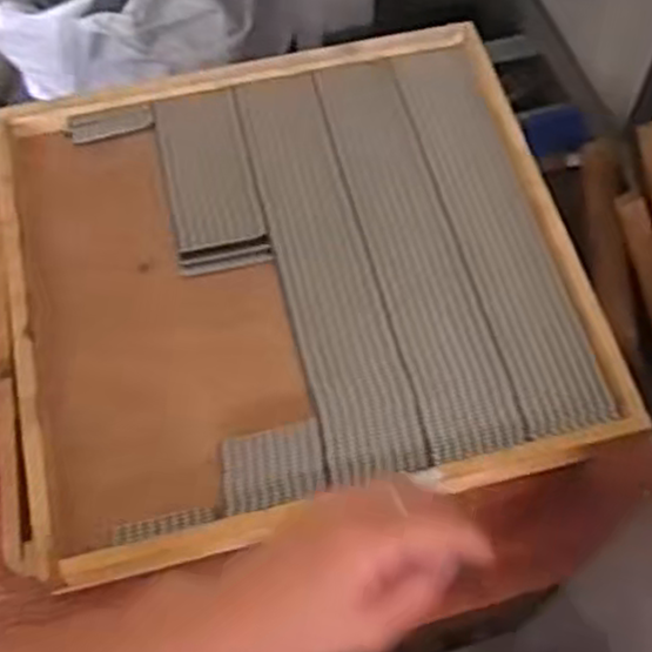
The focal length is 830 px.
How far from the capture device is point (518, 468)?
1.710ft

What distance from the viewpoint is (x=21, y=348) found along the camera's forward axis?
581 mm

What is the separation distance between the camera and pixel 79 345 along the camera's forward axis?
590mm

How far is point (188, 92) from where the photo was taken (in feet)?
2.348

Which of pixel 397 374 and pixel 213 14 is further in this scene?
pixel 213 14

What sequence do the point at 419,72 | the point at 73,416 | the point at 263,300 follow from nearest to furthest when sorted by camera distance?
1. the point at 73,416
2. the point at 263,300
3. the point at 419,72

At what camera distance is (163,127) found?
0.701 metres

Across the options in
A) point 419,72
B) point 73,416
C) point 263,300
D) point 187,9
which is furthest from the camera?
point 187,9

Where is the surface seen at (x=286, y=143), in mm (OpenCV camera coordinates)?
(-30, -141, 685)

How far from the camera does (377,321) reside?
1.960 ft

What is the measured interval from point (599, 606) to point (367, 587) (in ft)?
0.670

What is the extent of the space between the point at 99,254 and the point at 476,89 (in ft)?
1.092

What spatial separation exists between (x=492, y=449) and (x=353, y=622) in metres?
0.221

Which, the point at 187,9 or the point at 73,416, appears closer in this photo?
the point at 73,416

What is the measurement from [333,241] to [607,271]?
0.314 meters

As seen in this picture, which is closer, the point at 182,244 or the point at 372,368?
the point at 372,368

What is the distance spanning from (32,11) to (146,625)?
875mm

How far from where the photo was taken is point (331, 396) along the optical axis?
0.563m

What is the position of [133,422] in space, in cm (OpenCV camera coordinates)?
(-13.1, 6.7, 57.0)

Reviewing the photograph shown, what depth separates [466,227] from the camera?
2.095 ft

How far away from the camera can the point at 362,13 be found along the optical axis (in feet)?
2.475

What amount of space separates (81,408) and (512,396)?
0.961ft

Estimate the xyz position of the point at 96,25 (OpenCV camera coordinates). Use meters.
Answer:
(-0.247, -0.321, 0.974)
